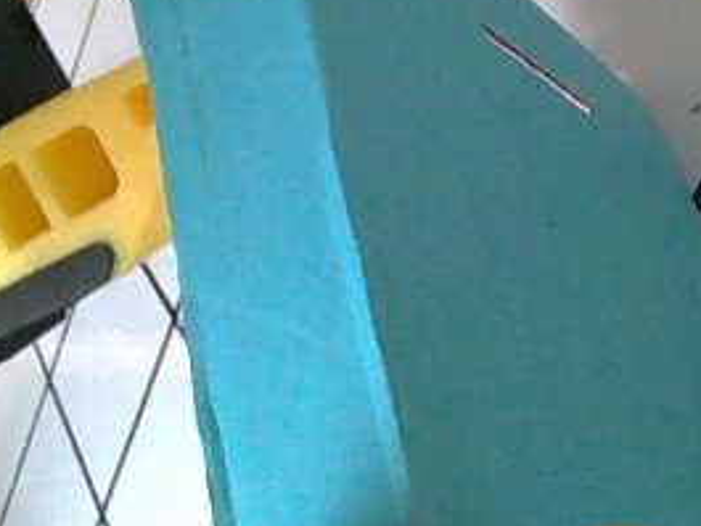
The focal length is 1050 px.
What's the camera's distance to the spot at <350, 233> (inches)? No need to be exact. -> Roughly 4 inches
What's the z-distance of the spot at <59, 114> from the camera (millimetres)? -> Roughly 145 millimetres
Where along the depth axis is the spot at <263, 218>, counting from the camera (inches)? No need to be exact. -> Roughly 4 inches
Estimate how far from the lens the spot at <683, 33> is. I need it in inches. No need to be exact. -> Roughly 9 inches
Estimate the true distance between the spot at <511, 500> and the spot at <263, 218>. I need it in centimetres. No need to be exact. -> Roughly 4 centimetres
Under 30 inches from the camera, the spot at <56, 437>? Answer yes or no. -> Yes
